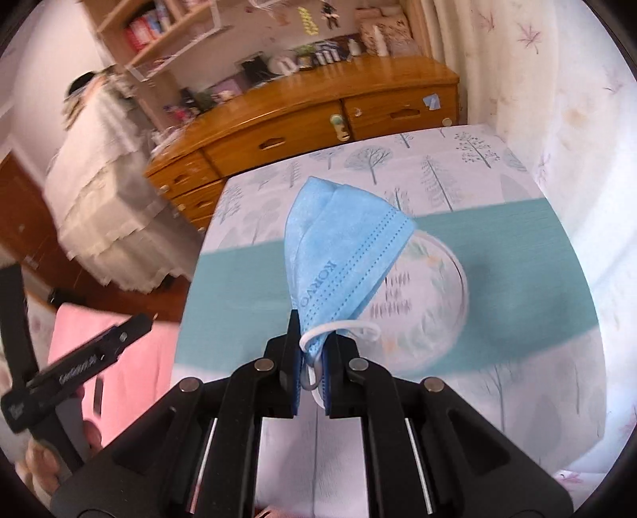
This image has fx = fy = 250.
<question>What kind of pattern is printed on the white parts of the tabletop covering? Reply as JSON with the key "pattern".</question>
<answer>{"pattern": "trees"}</answer>
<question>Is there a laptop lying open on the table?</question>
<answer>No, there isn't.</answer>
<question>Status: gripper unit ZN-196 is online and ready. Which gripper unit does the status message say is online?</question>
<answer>The status message says unit ZN-196 is online.</answer>
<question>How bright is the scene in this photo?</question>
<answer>The scene is brightly lit, especially around the pale curtain on the right.</answer>
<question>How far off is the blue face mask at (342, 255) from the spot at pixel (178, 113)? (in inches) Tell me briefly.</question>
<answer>My estimate is 54.7 inches.</answer>
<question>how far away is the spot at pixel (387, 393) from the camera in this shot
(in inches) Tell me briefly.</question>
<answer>The camera is 2.5 inches from the spot at pixel (387, 393).</answer>
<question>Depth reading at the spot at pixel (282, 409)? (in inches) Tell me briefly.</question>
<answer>Roughly 2.7 inches.</answer>
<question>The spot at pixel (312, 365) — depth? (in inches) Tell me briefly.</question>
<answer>3.8 inches.</answer>
